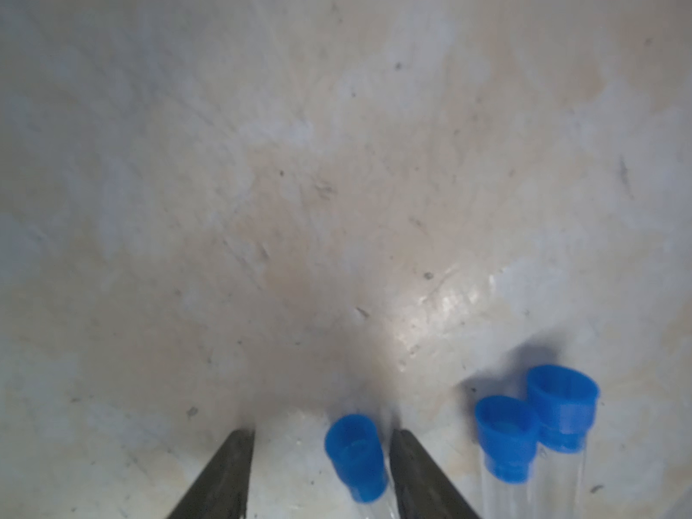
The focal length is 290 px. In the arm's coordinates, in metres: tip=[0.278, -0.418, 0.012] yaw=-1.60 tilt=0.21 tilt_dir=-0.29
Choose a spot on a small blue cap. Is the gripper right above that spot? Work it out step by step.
Small blue cap: pixel (353, 444)
Where the gripper would land: (312, 439)
Offset right in the image ≈ 0.011 m
Offset up in the image ≈ 0.010 m
Image right, in the arm's axes = (cos(yaw), sin(yaw)) = (cos(-1.60), sin(-1.60)) = (-0.029, -1.000)
Image up, in the arm's axes = (-sin(yaw), cos(yaw)) = (1.000, -0.029)
Move = offset right · image right + offset up · image up = 0.011 · (-0.029, -1.000) + 0.010 · (1.000, -0.029) = (0.010, -0.011) m
Target = tip + move = (0.278, -0.418) + (0.010, -0.011) = (0.288, -0.429) m
Length of the move = √(0.010² + (-0.011)²) = 0.015 m
Lined up (within 0.02 m)? 0.015 < 0.02, so yes
